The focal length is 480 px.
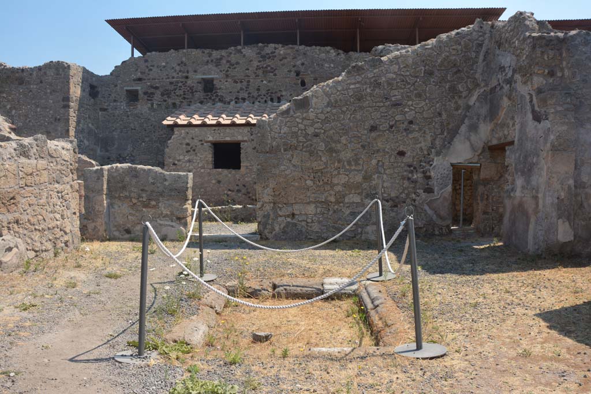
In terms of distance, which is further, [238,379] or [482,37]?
[482,37]

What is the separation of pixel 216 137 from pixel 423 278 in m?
9.90

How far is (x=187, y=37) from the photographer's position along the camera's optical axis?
18672 millimetres

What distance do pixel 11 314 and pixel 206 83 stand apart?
46.1ft

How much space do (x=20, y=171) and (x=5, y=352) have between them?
3.37 metres

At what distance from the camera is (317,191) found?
945 cm

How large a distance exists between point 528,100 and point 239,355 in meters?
6.10

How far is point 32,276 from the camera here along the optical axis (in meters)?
5.91

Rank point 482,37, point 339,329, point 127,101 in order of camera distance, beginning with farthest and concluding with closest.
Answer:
point 127,101 > point 482,37 > point 339,329

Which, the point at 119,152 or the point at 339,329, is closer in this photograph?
the point at 339,329

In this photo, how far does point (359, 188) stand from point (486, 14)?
11949 mm

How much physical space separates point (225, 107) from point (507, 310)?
13.3 meters

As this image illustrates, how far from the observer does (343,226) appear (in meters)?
9.45

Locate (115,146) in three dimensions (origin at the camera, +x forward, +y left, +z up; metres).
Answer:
(17.81, 6.74, 1.90)

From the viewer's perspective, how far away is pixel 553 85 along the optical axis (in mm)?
7137

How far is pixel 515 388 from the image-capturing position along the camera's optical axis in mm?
3172

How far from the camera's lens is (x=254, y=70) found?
17078 mm

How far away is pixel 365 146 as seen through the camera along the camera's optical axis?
938 cm

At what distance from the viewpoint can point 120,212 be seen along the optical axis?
31.9 feet

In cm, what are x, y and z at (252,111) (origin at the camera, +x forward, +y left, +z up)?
(1582, 143, 286)

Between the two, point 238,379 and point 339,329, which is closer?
point 238,379

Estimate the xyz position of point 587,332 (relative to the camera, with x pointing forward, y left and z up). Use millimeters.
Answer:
(4129, -2528, -1175)

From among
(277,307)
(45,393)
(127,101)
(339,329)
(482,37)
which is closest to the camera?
(45,393)
